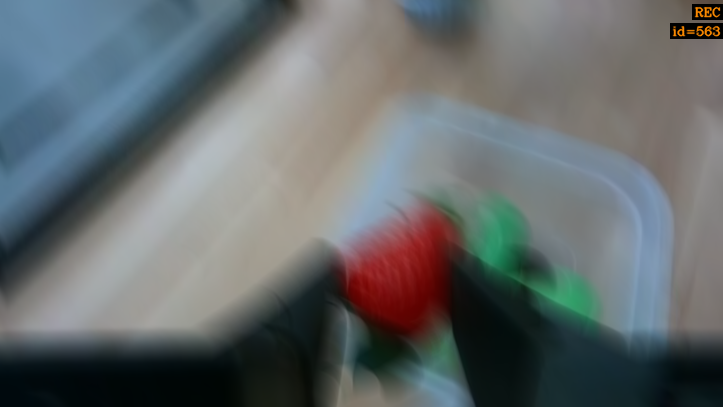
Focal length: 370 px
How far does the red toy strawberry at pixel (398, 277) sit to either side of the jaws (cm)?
0.1 cm left

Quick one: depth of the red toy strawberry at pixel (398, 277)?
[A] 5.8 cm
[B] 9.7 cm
[B] 9.7 cm

